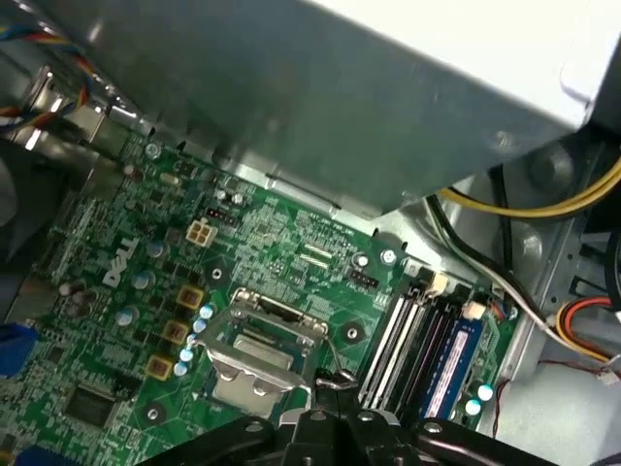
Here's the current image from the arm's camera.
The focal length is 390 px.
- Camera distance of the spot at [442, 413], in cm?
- 17.1 cm.
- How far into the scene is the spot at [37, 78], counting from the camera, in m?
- 0.152 m.
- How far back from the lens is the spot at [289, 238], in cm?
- 19.9 cm.
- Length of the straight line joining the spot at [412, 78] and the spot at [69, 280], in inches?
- 7.5 in.
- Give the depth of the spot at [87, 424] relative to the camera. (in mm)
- 186 mm.
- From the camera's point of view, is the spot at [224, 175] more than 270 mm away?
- No.
